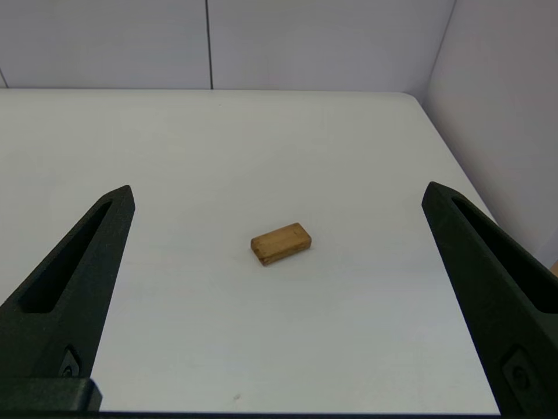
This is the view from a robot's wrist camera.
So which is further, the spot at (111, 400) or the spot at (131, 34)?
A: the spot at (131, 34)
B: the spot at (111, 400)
A

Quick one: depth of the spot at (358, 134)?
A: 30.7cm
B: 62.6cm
B

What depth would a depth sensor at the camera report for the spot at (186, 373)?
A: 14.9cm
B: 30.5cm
B

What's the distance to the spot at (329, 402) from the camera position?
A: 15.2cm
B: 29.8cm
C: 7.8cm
B

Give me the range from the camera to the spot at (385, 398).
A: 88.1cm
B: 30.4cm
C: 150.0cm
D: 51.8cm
B

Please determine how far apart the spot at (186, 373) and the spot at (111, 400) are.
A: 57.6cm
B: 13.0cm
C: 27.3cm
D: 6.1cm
D

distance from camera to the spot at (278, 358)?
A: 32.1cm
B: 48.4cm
A

